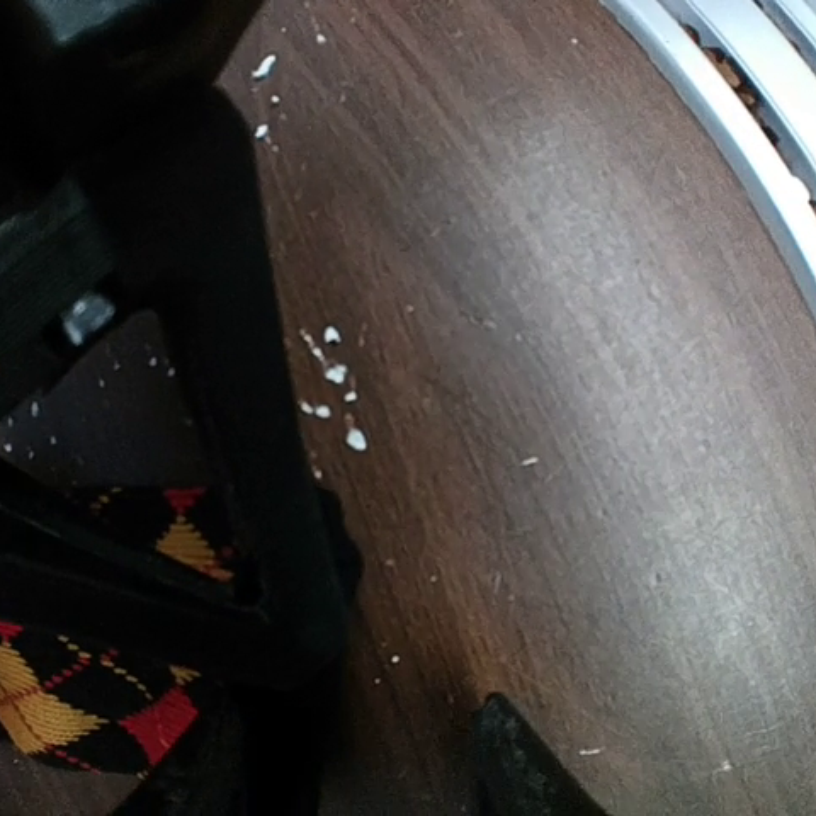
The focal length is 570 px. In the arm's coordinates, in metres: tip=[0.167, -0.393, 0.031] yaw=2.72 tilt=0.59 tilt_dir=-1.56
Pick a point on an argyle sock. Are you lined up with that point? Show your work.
Argyle sock: at (16, 680)
Spot straight below the gripper: (386, 683)
Error right in the image ≈ -0.095 m
Error up in the image ≈ -0.012 m
Image right, in the arm's axes = (cos(yaw), sin(yaw)) = (cos(2.72), sin(2.72)) = (-0.912, 0.409)
Image up, in the arm's axes = (-sin(yaw), cos(yaw)) = (-0.409, -0.912)
Move = error right · image right + error up · image up = -0.095 · (-0.912, 0.409) + (-0.012) · (-0.409, -0.912) = (0.092, -0.028) m
Goal = tip + move = (0.167, -0.393) + (0.092, -0.028) = (0.259, -0.421) m
Length of the move = √(0.092² + (-0.028)²) = 0.096 m
Lined up (within 0.02 m)? 0.096 ≥ 0.02, so no
